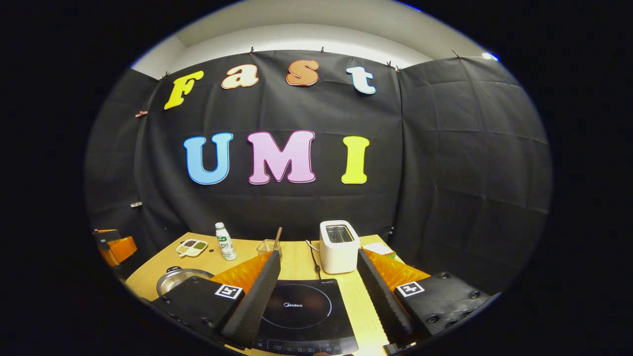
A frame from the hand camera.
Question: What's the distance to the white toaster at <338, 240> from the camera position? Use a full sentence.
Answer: The distance from the camera to the white toaster at <338, 240> is 0.517 m.

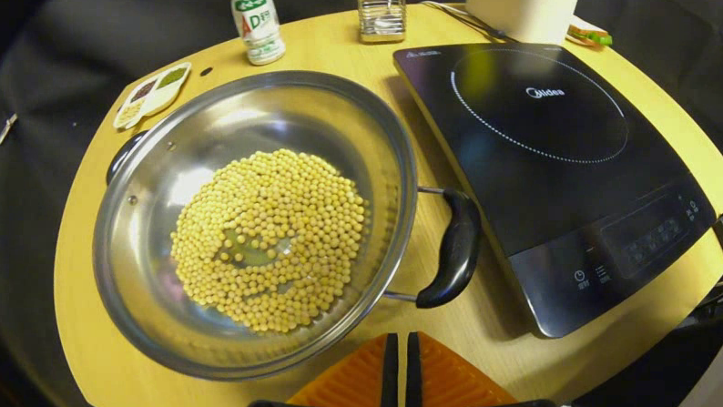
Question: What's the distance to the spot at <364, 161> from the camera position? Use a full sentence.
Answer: The distance from the camera to the spot at <364, 161> is 0.231 m.

